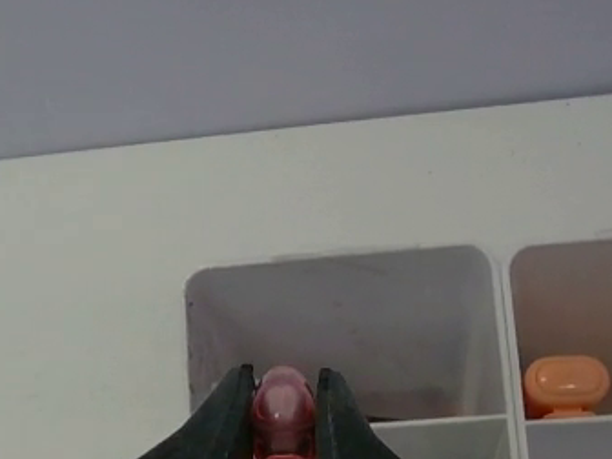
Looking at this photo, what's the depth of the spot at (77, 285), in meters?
about 0.396 meters

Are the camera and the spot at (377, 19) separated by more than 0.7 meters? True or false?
false

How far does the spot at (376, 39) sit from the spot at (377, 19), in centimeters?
about 1.2 centimeters

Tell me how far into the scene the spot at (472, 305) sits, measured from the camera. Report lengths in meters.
about 0.227 meters

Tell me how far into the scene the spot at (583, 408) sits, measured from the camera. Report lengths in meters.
about 0.198 meters

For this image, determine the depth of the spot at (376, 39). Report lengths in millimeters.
about 402 millimeters

